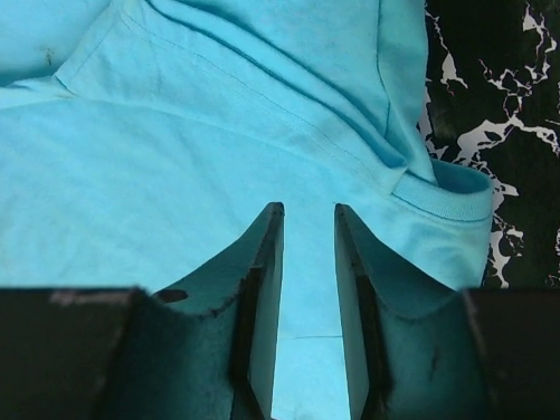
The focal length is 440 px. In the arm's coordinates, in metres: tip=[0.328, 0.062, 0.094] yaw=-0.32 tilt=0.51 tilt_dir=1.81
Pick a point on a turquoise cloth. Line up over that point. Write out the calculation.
Turquoise cloth: pixel (180, 57)
Spot straight below the gripper: (349, 139)
Gap right in the picture ≈ -0.085 m
Gap up in the picture ≈ 0.035 m
Picture right, in the arm's axes = (cos(yaw), sin(yaw)) = (cos(-0.32), sin(-0.32)) = (0.949, -0.315)
Picture up, in the arm's axes = (-sin(yaw), cos(yaw)) = (0.315, 0.949)
Move = gap right × picture right + gap up × picture up = -0.085 × (0.949, -0.315) + 0.035 × (0.315, 0.949) = (-0.070, 0.060) m
New position = tip + move = (0.328, 0.062) + (-0.070, 0.060) = (0.258, 0.122) m
Length of the move = √((-0.070)² + 0.060²) = 0.092 m
Lined up to begin with (within 0.02 m)? 0.092 ≥ 0.02, so no
